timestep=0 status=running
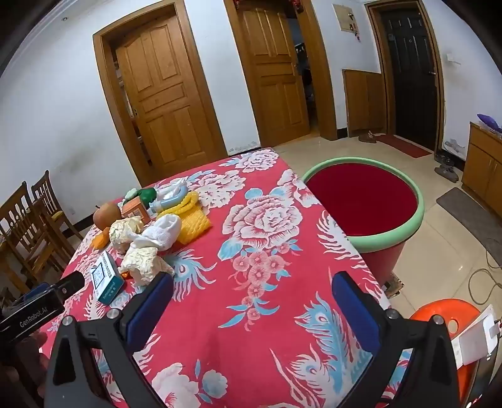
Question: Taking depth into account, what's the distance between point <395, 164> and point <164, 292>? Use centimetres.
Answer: 195.6

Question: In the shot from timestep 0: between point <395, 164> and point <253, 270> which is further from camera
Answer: point <395, 164>

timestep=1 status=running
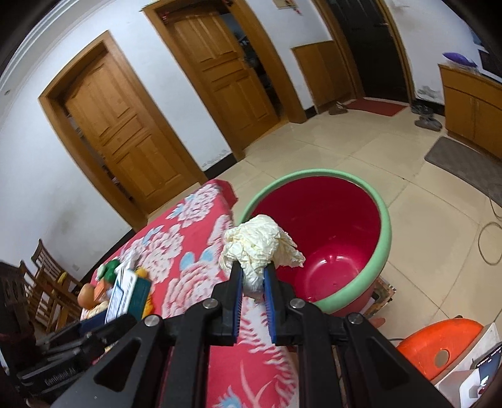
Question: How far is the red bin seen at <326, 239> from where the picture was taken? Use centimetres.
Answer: 43.5

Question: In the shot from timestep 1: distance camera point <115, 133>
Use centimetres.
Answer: 152.4

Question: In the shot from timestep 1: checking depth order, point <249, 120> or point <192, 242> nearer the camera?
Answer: point <192, 242>

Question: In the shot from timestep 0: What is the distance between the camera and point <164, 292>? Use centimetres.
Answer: 9.1

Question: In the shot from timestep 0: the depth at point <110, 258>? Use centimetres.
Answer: 23.5

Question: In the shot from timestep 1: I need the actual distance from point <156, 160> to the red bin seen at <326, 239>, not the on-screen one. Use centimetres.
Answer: 196.0

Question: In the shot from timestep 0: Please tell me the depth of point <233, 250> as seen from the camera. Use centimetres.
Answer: 23.5

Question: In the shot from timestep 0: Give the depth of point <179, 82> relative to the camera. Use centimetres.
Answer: 151.9

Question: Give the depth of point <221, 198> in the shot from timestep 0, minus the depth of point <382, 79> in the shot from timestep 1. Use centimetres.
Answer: -113.2

